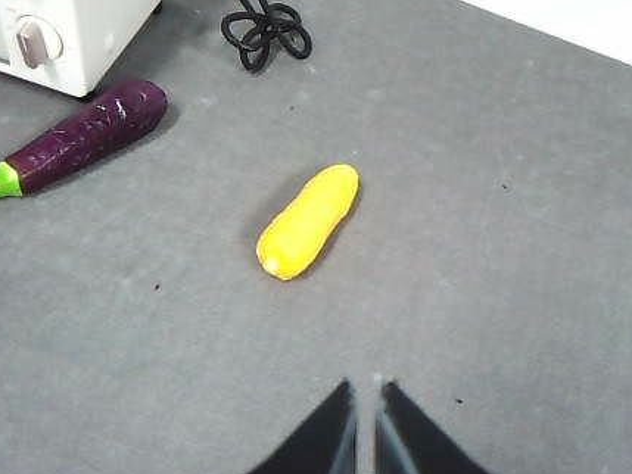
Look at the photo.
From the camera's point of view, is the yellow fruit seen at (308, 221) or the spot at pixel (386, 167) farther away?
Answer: the spot at pixel (386, 167)
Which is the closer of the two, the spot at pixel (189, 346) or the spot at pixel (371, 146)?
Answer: the spot at pixel (189, 346)
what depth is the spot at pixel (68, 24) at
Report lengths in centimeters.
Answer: around 51.8 cm
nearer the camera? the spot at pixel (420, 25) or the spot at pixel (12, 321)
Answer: the spot at pixel (12, 321)
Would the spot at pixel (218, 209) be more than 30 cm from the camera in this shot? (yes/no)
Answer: yes
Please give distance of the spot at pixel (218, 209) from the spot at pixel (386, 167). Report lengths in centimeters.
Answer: around 16.8 cm
